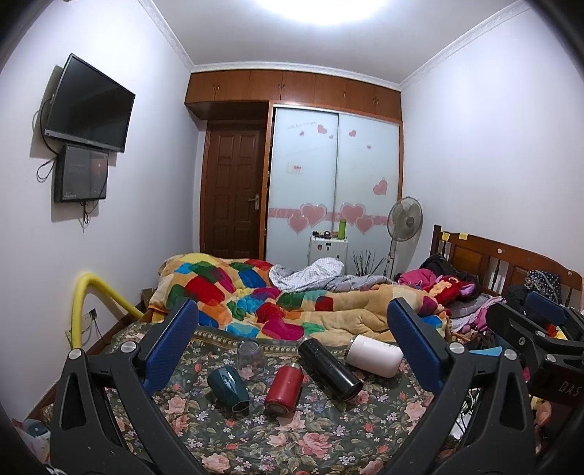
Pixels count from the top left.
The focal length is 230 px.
Depth estimate for the white cup at (374, 354), please. Give it in meters.

0.45 m

Distance of the red flask at (283, 389) from camera < 0.1 m?

No

What's the length of the vector from the red flask at (283, 389) to the dark green cup at (228, 389)? Give it in meters.

0.11 m

i need the depth for the black flask at (330, 367)
Give it in meters.

0.43 m

Distance of the spot at pixel (294, 67) from the lens? Give it in meters.

2.00 m

I want the one farther from the camera, the dark green cup at (228, 389) or the fan at (405, 219).

The fan

Can you measure the fan at (405, 219) to the white cup at (374, 354)? Give it in meters.

1.69 m

At what distance from the camera does the spot at pixel (139, 200) appear? Give it in meters.

1.51 m

